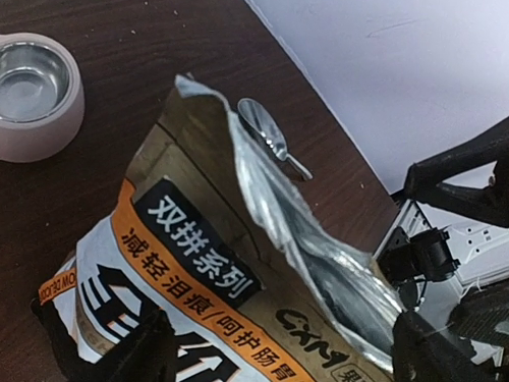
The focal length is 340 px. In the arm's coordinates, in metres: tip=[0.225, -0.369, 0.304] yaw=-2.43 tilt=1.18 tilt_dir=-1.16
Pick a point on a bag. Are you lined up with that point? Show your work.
Bag: pixel (210, 239)
Spot straight below the gripper: (200, 343)
Error right in the picture ≈ -0.019 m (measured parallel to the ground, though from here the point appears right of the landing spot)
Error up in the picture ≈ 0.032 m
Picture right, in the arm's axes = (cos(yaw), sin(yaw)) = (cos(-2.43), sin(-2.43)) = (-0.757, -0.653)
Picture up, in the arm's axes = (-sin(yaw), cos(yaw)) = (0.653, -0.757)
Move = error right * picture right + error up * picture up = -0.019 * (-0.757, -0.653) + 0.032 * (0.653, -0.757) = (0.035, -0.012) m
New position = tip + move = (0.225, -0.369) + (0.035, -0.012) = (0.260, -0.381) m
Length of the move = sqrt(0.035^2 + (-0.012)^2) = 0.037 m
Lined up (within 0.02 m)? 0.037 >= 0.02, so no
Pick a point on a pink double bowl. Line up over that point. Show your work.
Pink double bowl: pixel (15, 105)
Spot straight below the gripper: (200, 343)
Error right in the picture ≈ -0.190 m
Error up in the picture ≈ 0.216 m
Picture right, in the arm's axes = (cos(yaw), sin(yaw)) = (cos(-2.43), sin(-2.43)) = (-0.757, -0.653)
Picture up, in the arm's axes = (-sin(yaw), cos(yaw)) = (0.653, -0.757)
Move = error right * picture right + error up * picture up = -0.190 * (-0.757, -0.653) + 0.216 * (0.653, -0.757) = (0.285, -0.039) m
New position = tip + move = (0.225, -0.369) + (0.285, -0.039) = (0.510, -0.408) m
Length of the move = sqrt(0.285^2 + (-0.039)^2) = 0.288 m
Lined up before moving (within 0.02 m)? 0.288 >= 0.02, so no
